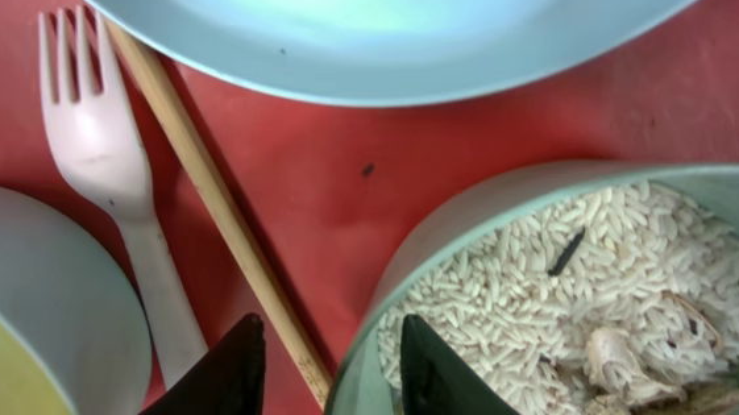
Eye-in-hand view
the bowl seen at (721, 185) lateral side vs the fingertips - Right.
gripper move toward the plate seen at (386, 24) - Right: 1.3 centimeters; up: 6.2 centimeters; forward: 3.3 centimeters.
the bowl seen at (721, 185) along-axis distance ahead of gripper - 1.1 centimeters.
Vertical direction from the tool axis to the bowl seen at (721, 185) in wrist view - Up.
